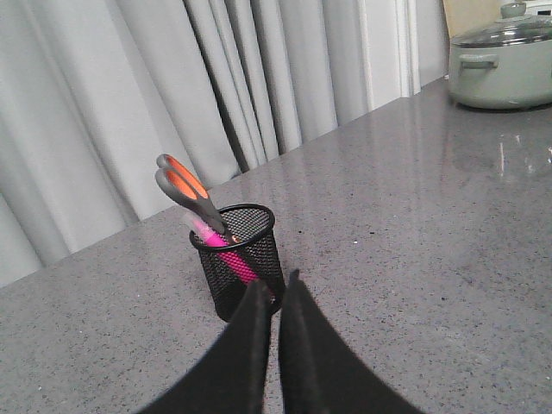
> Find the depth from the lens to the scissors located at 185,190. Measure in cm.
Relative to the camera, the scissors located at 185,190 sits at a depth of 42.3 centimeters.
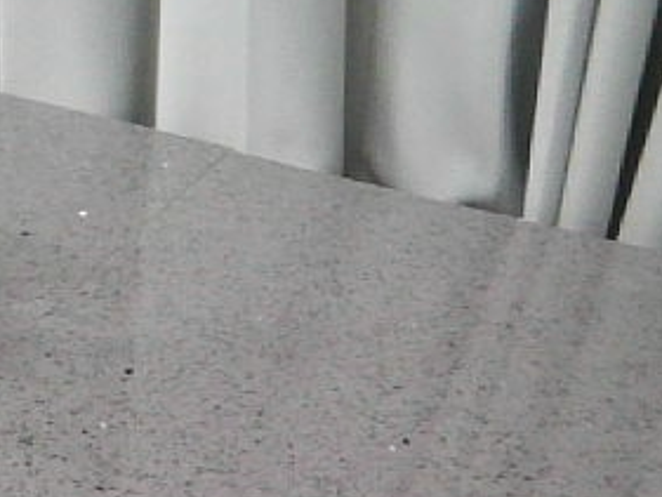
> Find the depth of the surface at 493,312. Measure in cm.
Relative to the camera, the surface at 493,312 sits at a depth of 59.5 centimeters.
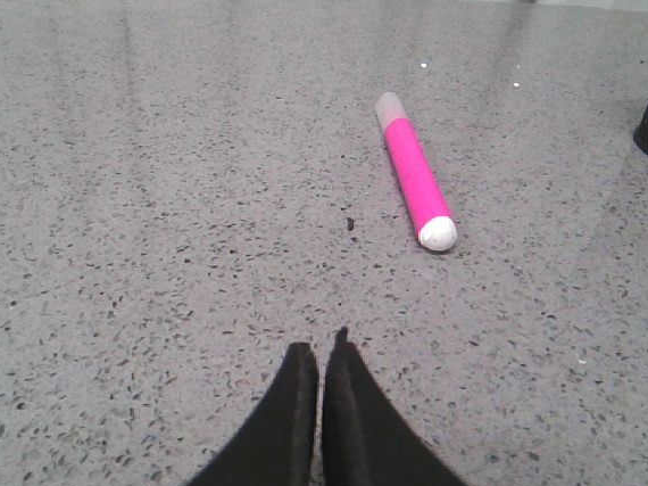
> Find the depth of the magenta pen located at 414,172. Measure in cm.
Relative to the camera, the magenta pen located at 414,172 sits at a depth of 24.7 centimeters.
